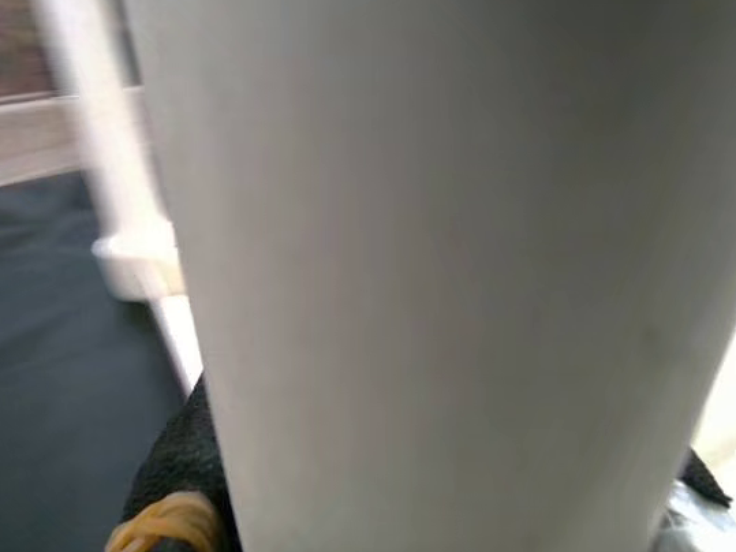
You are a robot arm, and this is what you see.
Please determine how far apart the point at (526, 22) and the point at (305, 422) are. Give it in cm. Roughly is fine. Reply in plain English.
Close to 5 cm.
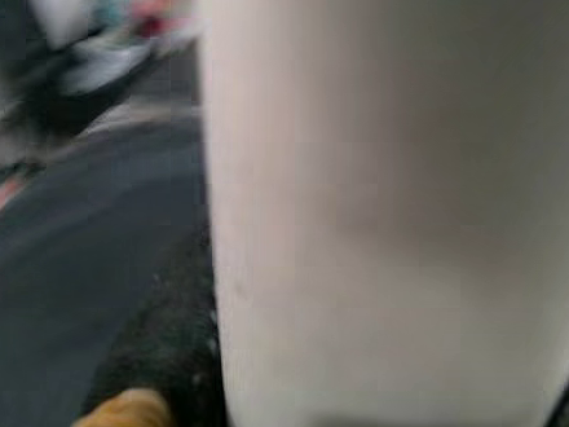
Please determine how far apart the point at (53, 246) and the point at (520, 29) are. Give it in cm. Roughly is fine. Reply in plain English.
Close to 31 cm.
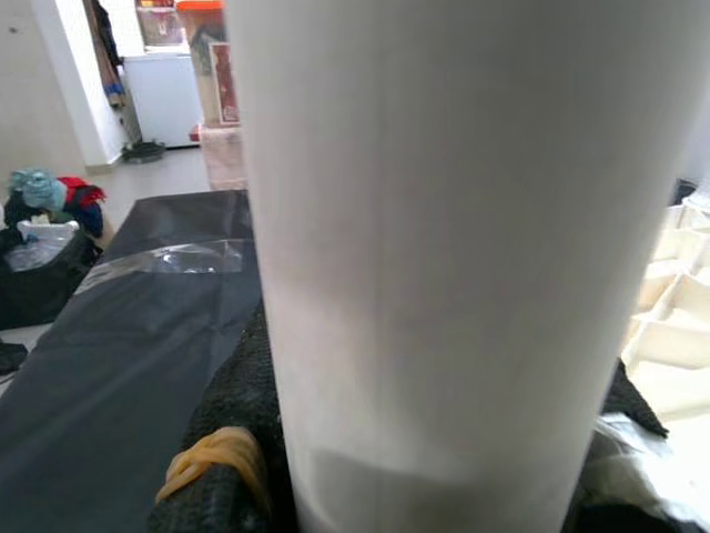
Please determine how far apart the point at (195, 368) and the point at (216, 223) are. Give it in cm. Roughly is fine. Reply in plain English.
Close to 26 cm.
